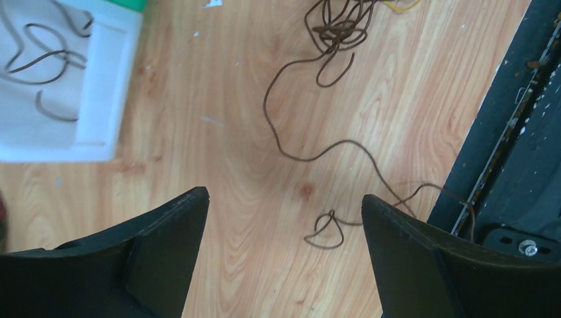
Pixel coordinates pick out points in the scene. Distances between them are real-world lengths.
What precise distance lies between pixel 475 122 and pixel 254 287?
265 millimetres

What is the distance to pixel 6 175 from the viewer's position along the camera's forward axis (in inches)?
11.26

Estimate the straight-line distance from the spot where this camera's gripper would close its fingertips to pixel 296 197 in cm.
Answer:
11.9

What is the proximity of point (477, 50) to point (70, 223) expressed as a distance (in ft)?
1.349

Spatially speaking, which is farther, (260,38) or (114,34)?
(260,38)

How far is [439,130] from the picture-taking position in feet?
0.776

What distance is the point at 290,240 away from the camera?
282mm

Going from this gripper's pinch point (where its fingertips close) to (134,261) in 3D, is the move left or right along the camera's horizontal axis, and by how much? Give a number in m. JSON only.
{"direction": "left", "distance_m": 0.041}

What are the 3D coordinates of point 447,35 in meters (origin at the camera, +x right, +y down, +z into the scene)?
(0.123, -0.096, 0.214)

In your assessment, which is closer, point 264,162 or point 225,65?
point 225,65

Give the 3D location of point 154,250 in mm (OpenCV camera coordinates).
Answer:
(-42, 28, 91)

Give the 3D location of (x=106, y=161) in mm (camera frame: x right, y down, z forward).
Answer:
(-171, 0, 271)

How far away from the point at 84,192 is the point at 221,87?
18.1cm

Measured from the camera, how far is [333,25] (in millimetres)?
218

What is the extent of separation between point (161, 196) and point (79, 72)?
5.06 inches

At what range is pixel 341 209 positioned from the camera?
26.7cm

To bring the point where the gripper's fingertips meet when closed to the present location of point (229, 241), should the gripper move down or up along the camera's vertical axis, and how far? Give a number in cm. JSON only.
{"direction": "down", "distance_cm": 6.2}

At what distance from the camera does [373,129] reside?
0.790 feet

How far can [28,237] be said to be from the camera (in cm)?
30.9

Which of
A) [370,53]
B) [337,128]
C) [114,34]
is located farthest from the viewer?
[337,128]

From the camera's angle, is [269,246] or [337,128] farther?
[269,246]

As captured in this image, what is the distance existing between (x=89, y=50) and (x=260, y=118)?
0.430ft

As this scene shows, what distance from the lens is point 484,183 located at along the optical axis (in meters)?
0.255

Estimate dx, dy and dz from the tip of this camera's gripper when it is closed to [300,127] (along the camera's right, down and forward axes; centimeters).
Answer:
(1.4, -4.8, 9.6)

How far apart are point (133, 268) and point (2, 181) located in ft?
1.066

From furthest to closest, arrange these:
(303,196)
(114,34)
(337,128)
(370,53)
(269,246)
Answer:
(269,246) > (303,196) > (337,128) > (370,53) > (114,34)

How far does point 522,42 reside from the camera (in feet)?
0.736
